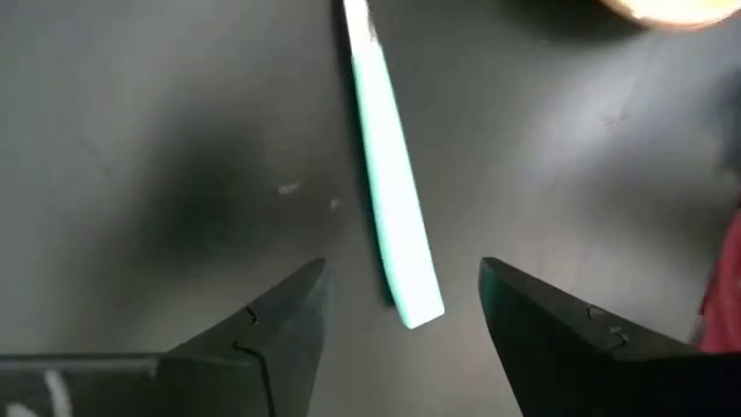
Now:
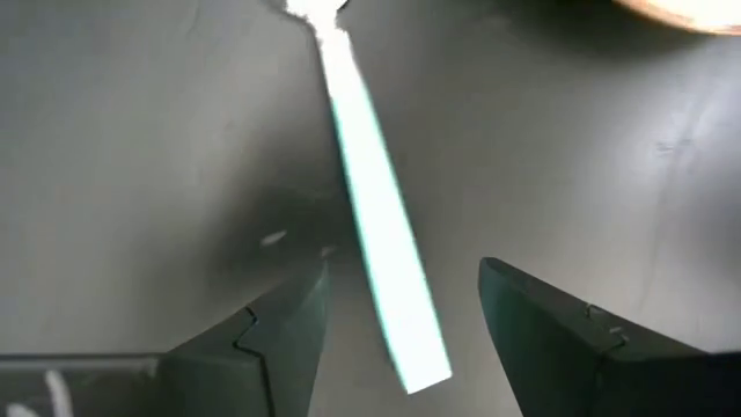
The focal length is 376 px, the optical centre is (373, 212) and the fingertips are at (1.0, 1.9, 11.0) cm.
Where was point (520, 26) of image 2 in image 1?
[503, 7]
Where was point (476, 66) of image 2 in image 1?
[464, 41]
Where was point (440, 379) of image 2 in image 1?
[435, 316]
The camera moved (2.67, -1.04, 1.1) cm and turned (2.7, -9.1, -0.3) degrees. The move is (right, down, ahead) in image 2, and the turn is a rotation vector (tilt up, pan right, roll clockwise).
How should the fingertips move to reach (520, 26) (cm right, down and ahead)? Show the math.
Match in image 1: (503, 7)
Lens distortion: small
With the camera's turn undone = (503, 7) rotated by (-2.7, 9.1, 0.3) degrees = (571, 17)
Shift in x = 571 - 520 = 51 px
Pixels from centre = 571 - 373 = 198 px
Depth = (focal length * move right - pixels from centre * move ahead) / shift = (376 * 2.67 - 198 * 1.1) / 51 = (1003.92 - 217.8) / 51 = 786.12 / 51 = 15.4 cm
Right of the camera = (x - centre x) * depth / focal length = (520 - 373) * 15.4 / 376 = 6.0 cm
Down from the camera = (y - centre y) * depth / focal length = (26 - 212) * 15.4 / 376 = -7.6 cm
From the fingertips = (right, down, depth) - fingertips = (6.0, -7.6, 15.4) - (1.0, 1.9, 11.0) = (5.0, -9.5, 4.4) cm
Between the fingers? no
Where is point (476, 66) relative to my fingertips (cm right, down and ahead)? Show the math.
Match in image 1: (464, 41)
Lens distortion: small
With the camera's turn undone = (464, 41) rotated by (-2.7, 9.1, 0.3) degrees = (529, 54)
Shift in x = 529 - 476 = 53 px
Pixels from centre = 529 - 373 = 156 px
Depth = (focal length * move right - pixels from centre * move ahead) / shift = (376 * 2.67 - 156 * 1.1) / 53 = (1003.92 - 171.6) / 53 = 832.32 / 53 = 15.7 cm
Right of the camera = (x - centre x) * depth / focal length = (476 - 373) * 15.7 / 376 = 4.3 cm
Down from the camera = (y - centre y) * depth / focal length = (66 - 212) * 15.7 / 376 = -6.1 cm
From the fingertips = (right, down, depth) - fingertips = (4.3, -6.1, 15.7) - (1.0, 1.9, 11.0) = (3.3, -8.0, 4.7) cm
Between the fingers? no
